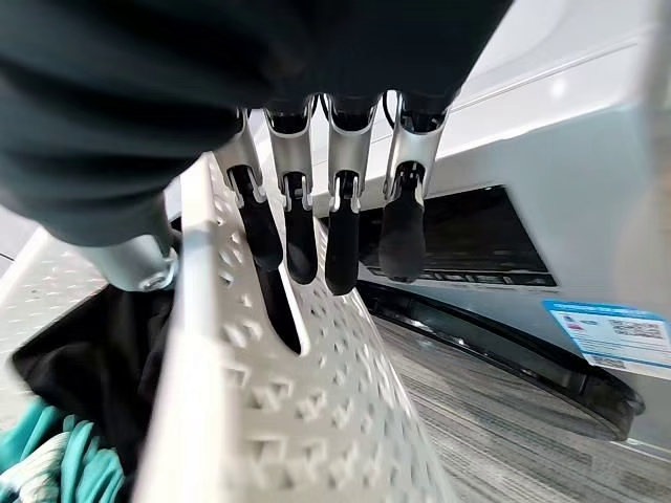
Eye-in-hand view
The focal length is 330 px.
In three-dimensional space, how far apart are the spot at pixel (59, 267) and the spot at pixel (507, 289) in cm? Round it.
32
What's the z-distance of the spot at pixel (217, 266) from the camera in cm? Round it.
10
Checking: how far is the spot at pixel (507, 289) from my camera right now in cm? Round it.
27
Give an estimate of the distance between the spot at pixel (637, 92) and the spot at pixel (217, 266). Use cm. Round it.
17
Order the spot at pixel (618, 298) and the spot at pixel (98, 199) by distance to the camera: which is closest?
spot at pixel (98, 199)
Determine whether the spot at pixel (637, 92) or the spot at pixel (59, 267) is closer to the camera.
spot at pixel (637, 92)
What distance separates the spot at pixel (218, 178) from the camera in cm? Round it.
13
